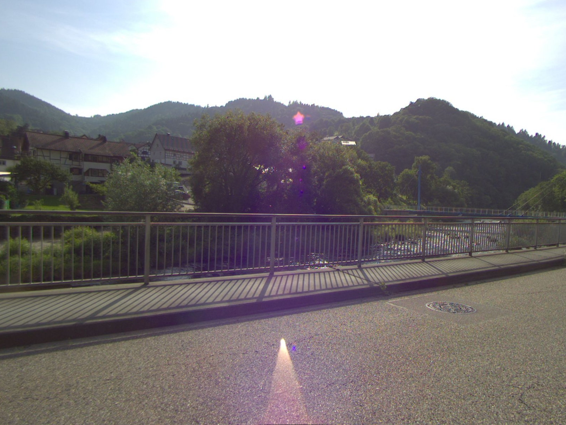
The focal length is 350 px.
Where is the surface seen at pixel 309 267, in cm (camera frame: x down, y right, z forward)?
(118, 59, 776)

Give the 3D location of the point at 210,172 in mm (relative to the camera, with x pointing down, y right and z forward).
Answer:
(-5443, -10304, 50170)

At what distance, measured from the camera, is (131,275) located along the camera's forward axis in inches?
230

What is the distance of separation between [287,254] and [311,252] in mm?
553

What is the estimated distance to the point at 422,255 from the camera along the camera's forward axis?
9669mm

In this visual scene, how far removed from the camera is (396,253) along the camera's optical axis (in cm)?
917

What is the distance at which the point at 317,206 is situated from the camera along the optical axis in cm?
6024

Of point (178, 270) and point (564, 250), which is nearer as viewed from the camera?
point (178, 270)

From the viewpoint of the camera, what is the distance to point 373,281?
683 centimetres

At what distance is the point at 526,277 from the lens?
27.1 feet

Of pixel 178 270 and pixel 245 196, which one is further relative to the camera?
pixel 245 196

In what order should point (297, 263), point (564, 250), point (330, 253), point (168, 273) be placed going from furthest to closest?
point (564, 250)
point (330, 253)
point (297, 263)
point (168, 273)

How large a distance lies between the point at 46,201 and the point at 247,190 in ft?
102

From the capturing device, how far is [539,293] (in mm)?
6614

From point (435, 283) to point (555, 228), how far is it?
11334mm

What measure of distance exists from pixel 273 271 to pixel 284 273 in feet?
0.78

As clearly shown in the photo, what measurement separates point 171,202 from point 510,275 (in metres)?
29.0

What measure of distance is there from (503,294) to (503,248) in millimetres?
6799

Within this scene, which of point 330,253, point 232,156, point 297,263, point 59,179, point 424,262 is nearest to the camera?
point 297,263

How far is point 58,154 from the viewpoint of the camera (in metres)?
63.5

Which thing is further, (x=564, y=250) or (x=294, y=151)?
(x=294, y=151)

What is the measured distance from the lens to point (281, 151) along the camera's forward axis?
148 feet

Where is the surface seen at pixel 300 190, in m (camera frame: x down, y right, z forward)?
(-3.29, 2.72, 53.75)
